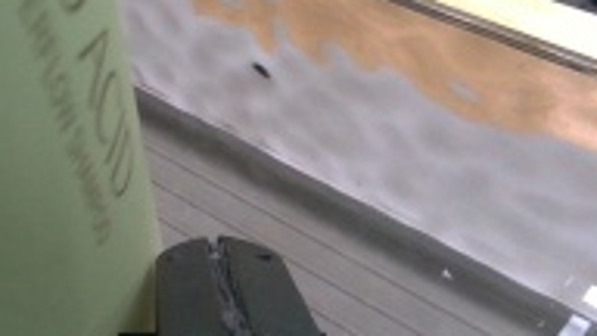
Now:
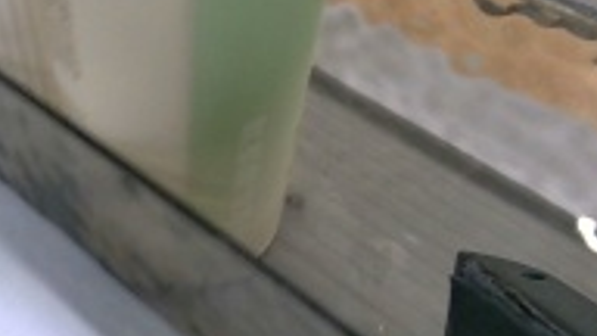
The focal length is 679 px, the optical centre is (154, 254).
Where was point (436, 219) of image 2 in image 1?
out of view
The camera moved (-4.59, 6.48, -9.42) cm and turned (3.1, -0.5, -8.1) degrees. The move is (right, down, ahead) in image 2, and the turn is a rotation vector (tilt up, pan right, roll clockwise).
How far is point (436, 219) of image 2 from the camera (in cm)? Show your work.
Match in image 1: out of view, so can't triangulate
Estimated depth ≈ 27.0 cm
